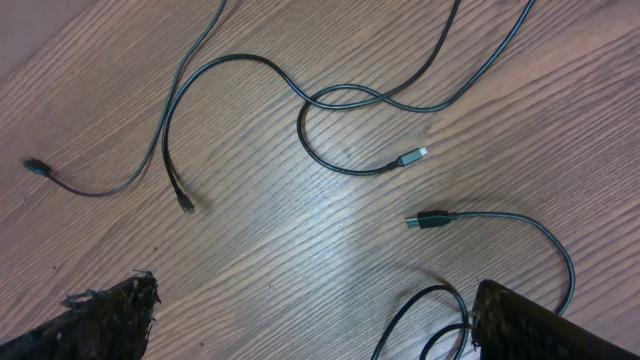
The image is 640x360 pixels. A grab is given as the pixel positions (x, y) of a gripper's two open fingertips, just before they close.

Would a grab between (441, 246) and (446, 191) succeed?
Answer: Yes

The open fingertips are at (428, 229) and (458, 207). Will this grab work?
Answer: No

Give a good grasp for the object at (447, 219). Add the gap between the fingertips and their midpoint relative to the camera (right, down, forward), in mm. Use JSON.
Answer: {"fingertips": [[443, 200], [444, 236]], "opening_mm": 35, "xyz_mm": [124, 39, 318]}

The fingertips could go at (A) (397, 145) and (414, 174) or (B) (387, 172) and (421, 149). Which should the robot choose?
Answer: A

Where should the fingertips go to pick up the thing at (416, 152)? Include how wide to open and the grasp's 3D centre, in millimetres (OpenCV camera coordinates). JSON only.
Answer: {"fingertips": [[399, 143], [416, 173]], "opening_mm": 34, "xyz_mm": [92, -20, 328]}

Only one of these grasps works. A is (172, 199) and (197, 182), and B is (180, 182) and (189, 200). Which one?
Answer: A

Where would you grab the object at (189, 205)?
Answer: [[173, 197], [195, 183]]

